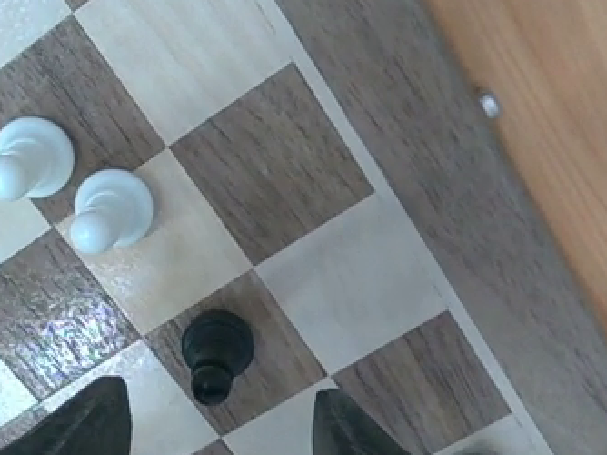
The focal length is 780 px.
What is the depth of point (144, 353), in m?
0.174
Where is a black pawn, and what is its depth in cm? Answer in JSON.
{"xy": [215, 339], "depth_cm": 16.4}
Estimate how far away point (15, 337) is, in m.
0.173
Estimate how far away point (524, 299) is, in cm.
16.6
